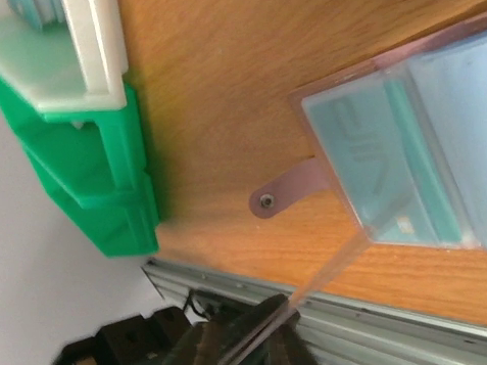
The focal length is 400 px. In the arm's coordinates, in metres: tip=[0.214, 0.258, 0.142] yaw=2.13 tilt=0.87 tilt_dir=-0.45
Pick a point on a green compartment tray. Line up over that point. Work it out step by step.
Green compartment tray: pixel (90, 168)
Spot straight below the gripper: (469, 115)
Gap right in the image ≈ -0.299 m
Gap up in the image ≈ -0.207 m
Image right, in the arm's axes = (cos(yaw), sin(yaw)) = (cos(2.13), sin(2.13)) = (-0.531, 0.848)
Image up, in the arm's axes = (-sin(yaw), cos(yaw)) = (-0.848, -0.531)
Move = gap right × image right + gap up × image up = -0.299 × (-0.531, 0.848) + (-0.207) × (-0.848, -0.531) = (0.334, -0.144) m
New position = tip + move = (0.214, 0.258) + (0.334, -0.144) = (0.548, 0.114) m
Distance to move = √(0.334² + (-0.144)²) = 0.364 m
Lined up to begin with (within 0.02 m)? 0.364 ≥ 0.02, so no
